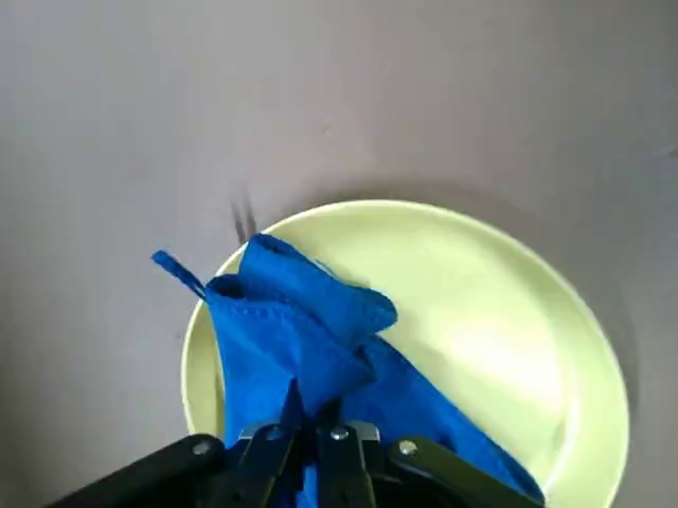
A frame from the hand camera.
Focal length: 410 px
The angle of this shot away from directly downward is 18°.
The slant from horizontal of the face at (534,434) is 2°.
